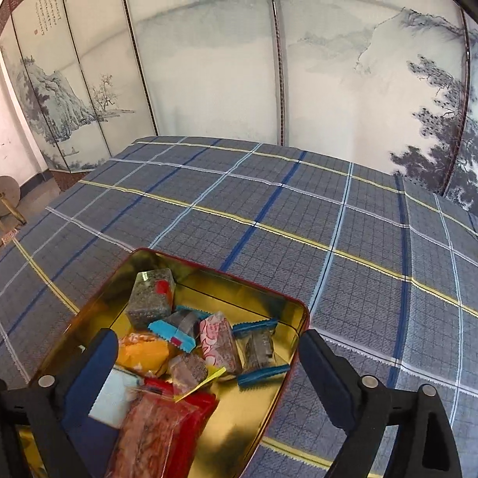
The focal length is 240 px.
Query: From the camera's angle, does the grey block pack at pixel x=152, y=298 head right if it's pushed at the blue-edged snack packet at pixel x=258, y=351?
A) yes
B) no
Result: A
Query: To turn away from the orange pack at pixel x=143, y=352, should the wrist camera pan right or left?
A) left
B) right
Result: B
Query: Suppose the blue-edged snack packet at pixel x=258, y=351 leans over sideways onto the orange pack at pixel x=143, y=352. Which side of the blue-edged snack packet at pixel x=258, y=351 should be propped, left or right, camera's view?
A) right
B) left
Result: B
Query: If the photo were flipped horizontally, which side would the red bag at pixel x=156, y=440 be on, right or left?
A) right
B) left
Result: A
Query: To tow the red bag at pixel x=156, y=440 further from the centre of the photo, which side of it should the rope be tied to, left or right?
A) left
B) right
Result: A
